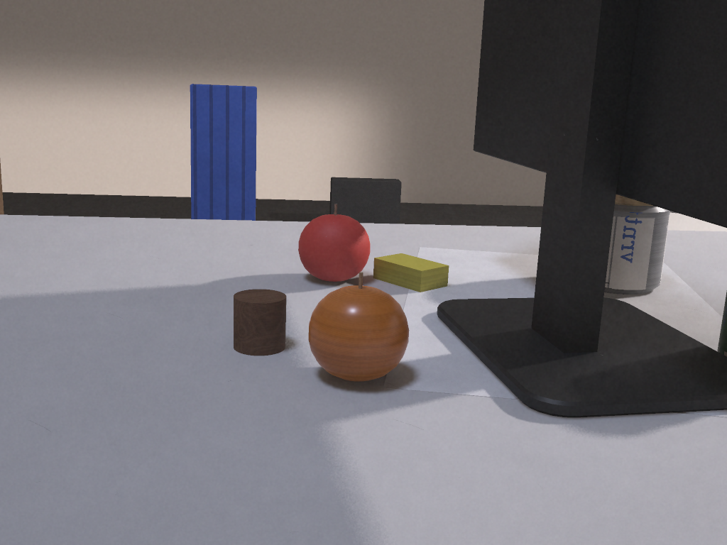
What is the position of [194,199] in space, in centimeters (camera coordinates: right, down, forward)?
(-56.9, -24.5, 271.4)

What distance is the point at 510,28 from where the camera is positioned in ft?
2.313

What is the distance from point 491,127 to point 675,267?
0.918 ft

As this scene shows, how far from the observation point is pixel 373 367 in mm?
490

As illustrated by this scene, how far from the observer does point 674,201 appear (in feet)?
1.537

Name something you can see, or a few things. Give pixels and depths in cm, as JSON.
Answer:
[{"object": "cylinder", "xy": [259, 322], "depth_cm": 54.5}]

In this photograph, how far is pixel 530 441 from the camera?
43.8cm

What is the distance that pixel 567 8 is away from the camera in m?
0.541

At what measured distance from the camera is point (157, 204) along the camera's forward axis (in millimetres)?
4728

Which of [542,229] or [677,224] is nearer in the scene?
[542,229]

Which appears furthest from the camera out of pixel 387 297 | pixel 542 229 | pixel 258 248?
pixel 258 248

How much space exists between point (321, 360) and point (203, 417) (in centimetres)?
8.3

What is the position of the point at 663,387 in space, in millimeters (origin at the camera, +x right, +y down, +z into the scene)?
(184, 71, 496)

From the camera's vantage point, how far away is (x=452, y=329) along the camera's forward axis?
613 mm

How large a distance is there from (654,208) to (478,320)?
231mm

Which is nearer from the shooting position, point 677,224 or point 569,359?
point 569,359

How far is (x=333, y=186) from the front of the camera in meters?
3.974

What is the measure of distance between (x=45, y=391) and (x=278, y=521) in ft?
0.659
